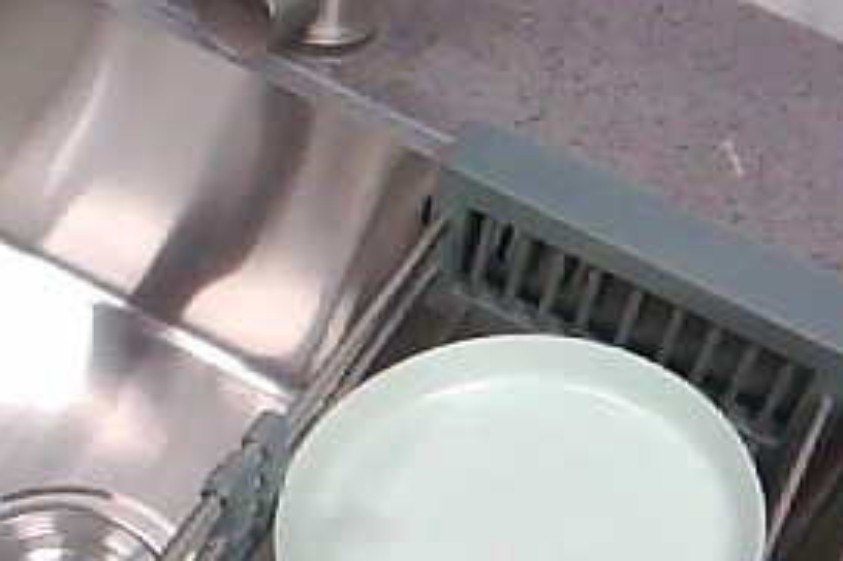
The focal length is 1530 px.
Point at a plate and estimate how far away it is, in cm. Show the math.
Pixel: (500, 463)
Endpoints: (278, 529), (760, 496)
Size in pixels = sqrt((760 - 278)^2 + (529 - 496)^2) = 483 px
Real size ≈ 17.9 cm
Depth = focal length * real size / size in pixels = 1530 * 17.9 / 483 = 56.7 cm
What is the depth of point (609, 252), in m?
0.62
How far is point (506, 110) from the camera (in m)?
0.66
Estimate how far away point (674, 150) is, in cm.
66.4
